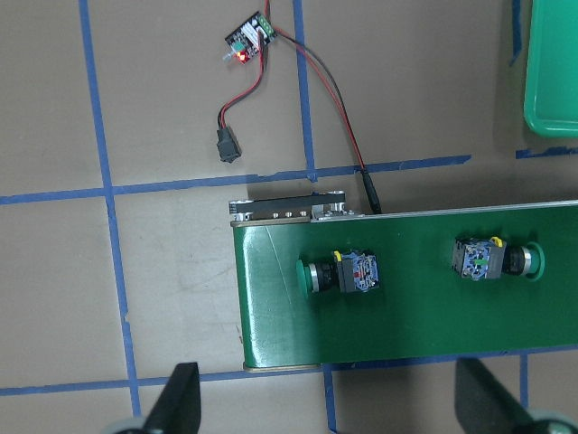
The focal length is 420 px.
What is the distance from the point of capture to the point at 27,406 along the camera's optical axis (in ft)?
1.706

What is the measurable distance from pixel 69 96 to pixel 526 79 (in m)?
0.518

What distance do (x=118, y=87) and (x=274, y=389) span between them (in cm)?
40.1

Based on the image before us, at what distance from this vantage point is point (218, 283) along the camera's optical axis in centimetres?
50.1

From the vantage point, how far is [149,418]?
4.42 inches

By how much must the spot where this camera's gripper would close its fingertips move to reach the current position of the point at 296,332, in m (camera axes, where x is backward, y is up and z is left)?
(-0.270, -0.059, 0.007)

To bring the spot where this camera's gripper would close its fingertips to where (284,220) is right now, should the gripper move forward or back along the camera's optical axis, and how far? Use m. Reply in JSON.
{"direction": "forward", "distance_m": 0.258}

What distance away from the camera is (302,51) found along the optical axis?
1.536 feet

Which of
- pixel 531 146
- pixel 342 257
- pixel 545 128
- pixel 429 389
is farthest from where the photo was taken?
pixel 429 389

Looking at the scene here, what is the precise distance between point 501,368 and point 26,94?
2.122 ft

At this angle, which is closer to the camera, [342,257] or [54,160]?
[342,257]

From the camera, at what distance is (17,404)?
0.520 m

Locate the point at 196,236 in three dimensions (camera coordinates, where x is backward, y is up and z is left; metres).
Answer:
(-0.494, -0.021, 0.112)

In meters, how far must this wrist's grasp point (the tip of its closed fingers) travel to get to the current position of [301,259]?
0.263

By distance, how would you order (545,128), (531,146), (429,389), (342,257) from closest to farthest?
(342,257)
(545,128)
(531,146)
(429,389)

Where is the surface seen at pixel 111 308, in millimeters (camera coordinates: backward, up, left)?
(-505, -109, 217)

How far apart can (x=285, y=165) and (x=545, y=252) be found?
287 mm

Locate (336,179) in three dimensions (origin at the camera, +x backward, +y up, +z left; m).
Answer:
(-0.485, 0.045, -0.052)

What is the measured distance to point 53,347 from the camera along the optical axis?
1.678 feet

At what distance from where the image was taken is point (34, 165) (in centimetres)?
48.6

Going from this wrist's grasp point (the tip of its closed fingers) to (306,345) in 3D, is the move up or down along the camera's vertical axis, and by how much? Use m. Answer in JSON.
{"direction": "down", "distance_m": 0.073}

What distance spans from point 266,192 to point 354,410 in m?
0.289

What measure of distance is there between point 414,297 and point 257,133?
247mm

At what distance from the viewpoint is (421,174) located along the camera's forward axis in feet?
1.587

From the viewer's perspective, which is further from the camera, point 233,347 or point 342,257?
point 233,347

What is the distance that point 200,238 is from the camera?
495 mm

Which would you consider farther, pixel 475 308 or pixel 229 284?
pixel 229 284
